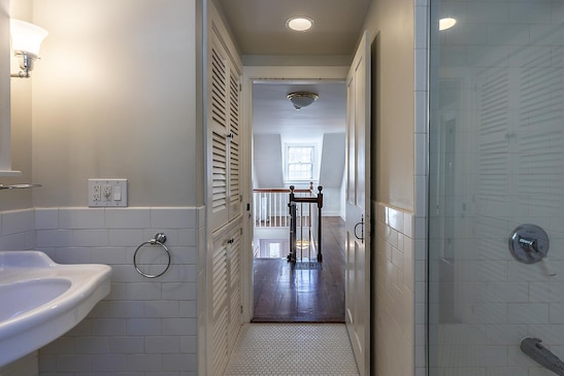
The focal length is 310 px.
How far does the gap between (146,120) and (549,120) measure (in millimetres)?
1570

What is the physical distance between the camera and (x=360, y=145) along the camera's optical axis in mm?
1774

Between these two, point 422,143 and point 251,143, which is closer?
point 422,143

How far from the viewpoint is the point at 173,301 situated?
4.66 ft

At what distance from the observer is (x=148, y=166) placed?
1404mm

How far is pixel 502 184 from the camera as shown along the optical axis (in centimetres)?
108

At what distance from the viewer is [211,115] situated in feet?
5.15

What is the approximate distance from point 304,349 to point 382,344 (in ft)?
2.44

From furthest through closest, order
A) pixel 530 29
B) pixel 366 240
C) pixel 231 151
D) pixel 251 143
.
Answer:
1. pixel 251 143
2. pixel 231 151
3. pixel 366 240
4. pixel 530 29

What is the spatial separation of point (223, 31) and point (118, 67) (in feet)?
2.16

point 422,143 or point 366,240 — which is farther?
point 366,240

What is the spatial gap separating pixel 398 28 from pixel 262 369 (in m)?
2.05

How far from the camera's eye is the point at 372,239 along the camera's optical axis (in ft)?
5.69

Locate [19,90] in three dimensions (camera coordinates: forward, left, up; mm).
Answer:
(1348, 1118, 420)

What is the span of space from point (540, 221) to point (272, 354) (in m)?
1.76

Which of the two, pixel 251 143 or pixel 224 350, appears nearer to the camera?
pixel 224 350

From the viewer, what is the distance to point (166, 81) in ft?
4.54

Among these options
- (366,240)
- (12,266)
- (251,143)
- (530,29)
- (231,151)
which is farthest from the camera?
(251,143)

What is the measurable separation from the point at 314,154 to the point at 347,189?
19.8 feet

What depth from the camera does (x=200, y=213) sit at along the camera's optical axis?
1.42 meters

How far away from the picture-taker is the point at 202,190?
4.88 feet

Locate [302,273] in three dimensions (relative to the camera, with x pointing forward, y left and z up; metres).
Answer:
(3.75, -0.26, -1.04)

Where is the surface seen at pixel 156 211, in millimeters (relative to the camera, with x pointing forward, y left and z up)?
(1397, 559, -104)
